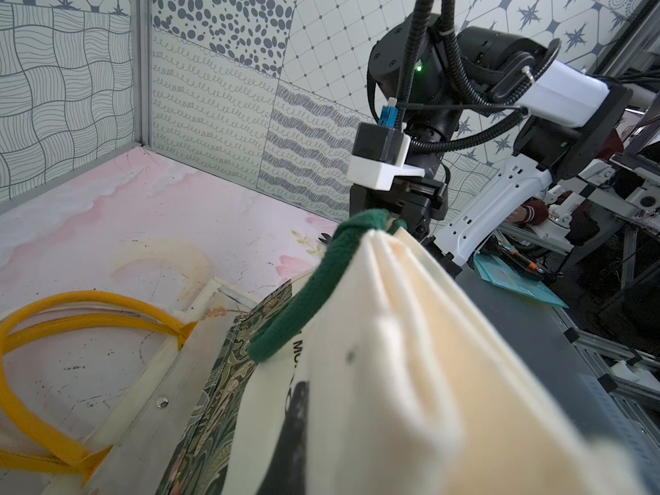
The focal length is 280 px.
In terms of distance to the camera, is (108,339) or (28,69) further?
(28,69)

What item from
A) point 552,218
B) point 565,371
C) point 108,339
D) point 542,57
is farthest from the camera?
point 552,218

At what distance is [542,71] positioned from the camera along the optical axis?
0.990 feet

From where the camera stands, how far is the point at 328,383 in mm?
74

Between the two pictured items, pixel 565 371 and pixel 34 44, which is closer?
pixel 34 44

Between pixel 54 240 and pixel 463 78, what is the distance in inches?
23.73

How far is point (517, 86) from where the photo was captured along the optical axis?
29.1 cm

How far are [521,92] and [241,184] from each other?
71.5 cm

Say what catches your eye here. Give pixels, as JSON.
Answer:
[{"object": "green patterned bag", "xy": [219, 386]}]

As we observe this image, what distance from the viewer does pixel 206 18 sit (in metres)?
0.609

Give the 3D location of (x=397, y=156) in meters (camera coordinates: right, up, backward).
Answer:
(0.054, 0.069, -0.226)

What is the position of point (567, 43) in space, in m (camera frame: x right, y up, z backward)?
(0.507, 0.409, -0.617)

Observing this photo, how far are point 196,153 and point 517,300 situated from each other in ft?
3.285

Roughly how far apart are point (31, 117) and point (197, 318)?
452 millimetres

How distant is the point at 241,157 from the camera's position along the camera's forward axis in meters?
0.787

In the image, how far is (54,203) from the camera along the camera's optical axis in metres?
0.466

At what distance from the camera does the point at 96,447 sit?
257 mm

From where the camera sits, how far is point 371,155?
8.65 inches
